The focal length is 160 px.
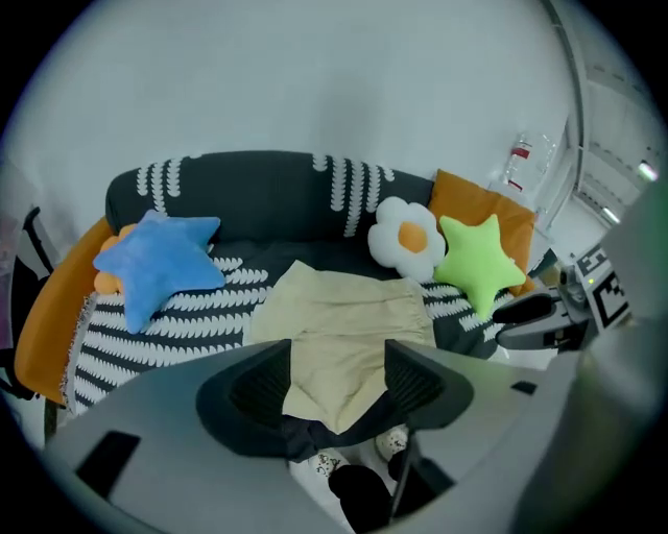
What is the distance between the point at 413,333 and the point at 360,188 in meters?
0.475

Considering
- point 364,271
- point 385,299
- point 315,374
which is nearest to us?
point 315,374

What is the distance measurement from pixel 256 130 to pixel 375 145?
0.403m

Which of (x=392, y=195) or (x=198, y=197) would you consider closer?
(x=198, y=197)

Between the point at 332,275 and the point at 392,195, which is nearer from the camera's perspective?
the point at 332,275

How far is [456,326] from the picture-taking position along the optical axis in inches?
14.60

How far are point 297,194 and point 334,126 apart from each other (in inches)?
10.15

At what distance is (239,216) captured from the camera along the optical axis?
433 millimetres

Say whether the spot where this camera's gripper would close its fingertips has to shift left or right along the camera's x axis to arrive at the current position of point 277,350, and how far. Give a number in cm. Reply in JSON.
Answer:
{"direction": "left", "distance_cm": 4.1}

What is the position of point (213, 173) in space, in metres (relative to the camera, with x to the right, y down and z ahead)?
(-0.361, -0.270, 0.351)

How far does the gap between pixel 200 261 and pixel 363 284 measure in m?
0.414

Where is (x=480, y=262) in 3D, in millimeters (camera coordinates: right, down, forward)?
(462, -11, 406)

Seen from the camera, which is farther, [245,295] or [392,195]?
[392,195]

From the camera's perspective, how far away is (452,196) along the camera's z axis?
537 mm

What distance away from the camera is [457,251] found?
0.460 meters

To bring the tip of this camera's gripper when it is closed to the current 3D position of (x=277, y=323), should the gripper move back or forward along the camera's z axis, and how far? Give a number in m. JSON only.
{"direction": "forward", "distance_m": 0.153}

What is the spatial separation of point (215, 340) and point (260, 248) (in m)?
0.292

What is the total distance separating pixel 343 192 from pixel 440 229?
40.1 cm

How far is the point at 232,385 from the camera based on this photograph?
0.042m

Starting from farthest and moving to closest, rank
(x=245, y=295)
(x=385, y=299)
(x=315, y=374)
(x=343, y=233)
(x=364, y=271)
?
(x=343, y=233), (x=364, y=271), (x=385, y=299), (x=245, y=295), (x=315, y=374)

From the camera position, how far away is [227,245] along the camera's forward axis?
0.431 metres

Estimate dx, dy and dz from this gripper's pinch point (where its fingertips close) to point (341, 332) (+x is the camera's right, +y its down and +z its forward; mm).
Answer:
(1, 82, 196)

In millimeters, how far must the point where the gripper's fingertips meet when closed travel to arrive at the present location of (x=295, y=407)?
200

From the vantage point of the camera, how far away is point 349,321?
0.332 m

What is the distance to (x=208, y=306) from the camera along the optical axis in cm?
28.6

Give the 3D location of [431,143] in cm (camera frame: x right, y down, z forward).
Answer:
(40.0, -52.0, 50.9)

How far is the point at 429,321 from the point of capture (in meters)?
0.357
